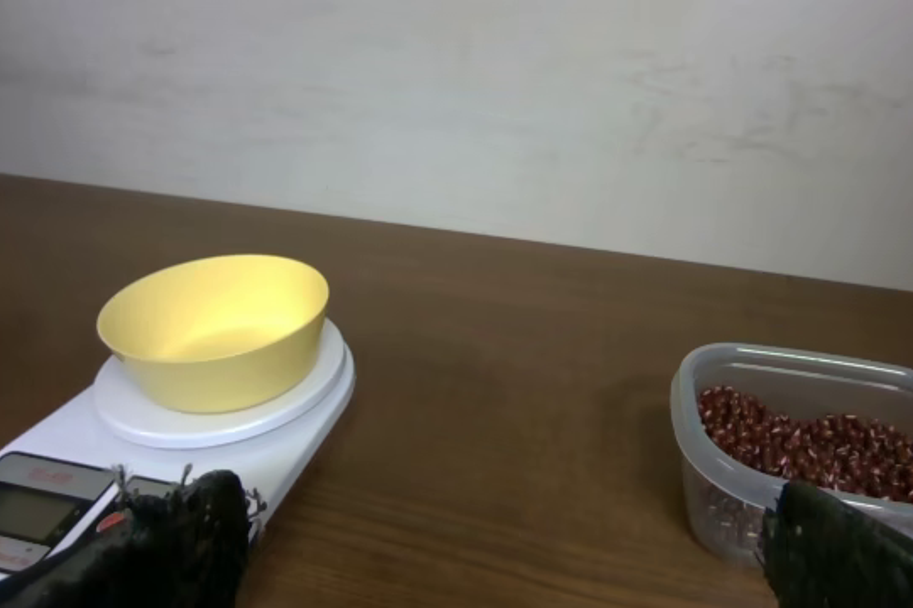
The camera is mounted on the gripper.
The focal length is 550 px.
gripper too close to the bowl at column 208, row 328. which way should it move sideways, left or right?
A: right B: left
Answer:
A
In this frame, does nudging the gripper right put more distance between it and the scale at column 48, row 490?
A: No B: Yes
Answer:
B
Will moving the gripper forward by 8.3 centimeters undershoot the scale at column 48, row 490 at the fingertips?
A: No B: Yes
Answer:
B
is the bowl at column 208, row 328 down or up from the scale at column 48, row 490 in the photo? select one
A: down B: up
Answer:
B
